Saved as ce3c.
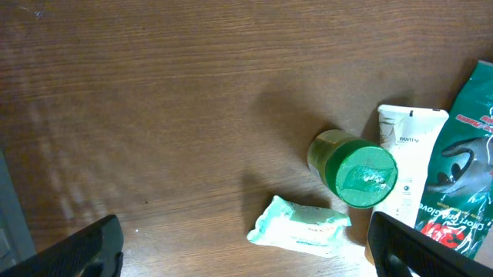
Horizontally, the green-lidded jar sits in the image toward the right.
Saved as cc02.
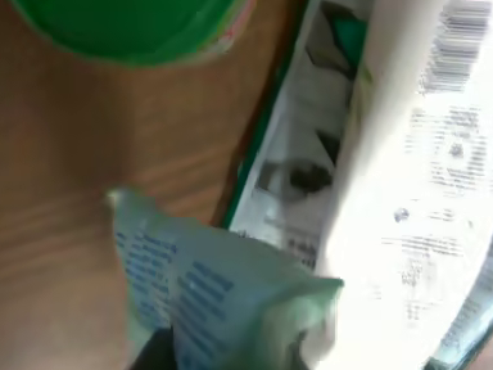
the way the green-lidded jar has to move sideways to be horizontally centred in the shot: right.
